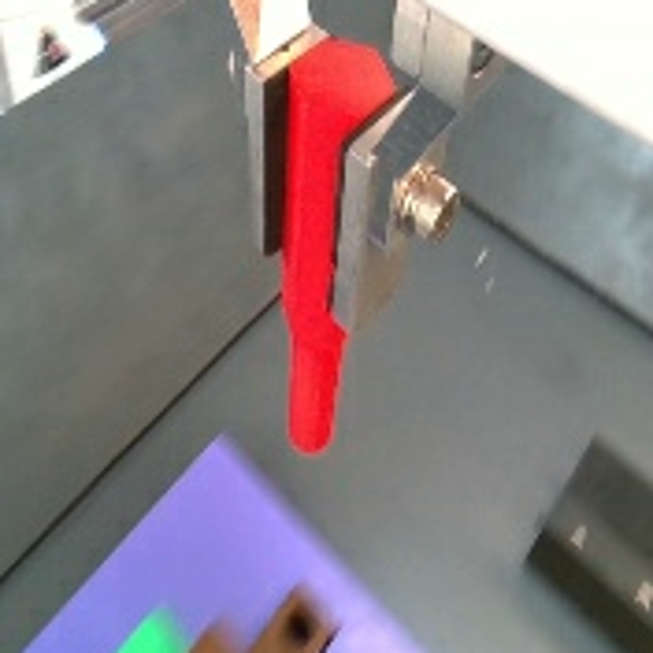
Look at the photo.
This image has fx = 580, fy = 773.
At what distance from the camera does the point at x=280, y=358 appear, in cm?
~51.5 cm
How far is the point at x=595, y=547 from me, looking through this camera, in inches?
~17.0 in
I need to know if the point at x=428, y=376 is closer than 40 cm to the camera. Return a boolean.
false
